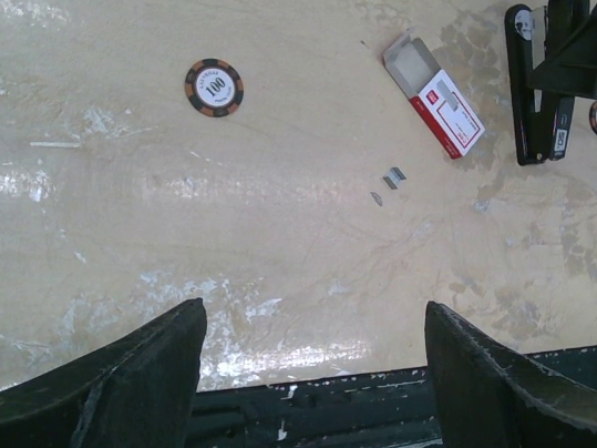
1. How far is the point at x=9, y=206 from me, looking through this camera?
roughly 0.293 m
2. is the point at x=307, y=342 closer than 0.26 m to the camera
no
3. Distance of the point at x=587, y=353 from the lens?
roughly 0.472 m
4. what depth is the point at x=278, y=426 at
roughly 0.347 m
5. Distance of the point at x=259, y=233 from camera < 0.74 m?
yes
6. what is distance between the point at x=154, y=53 and the point at x=307, y=342
roughly 0.228 m
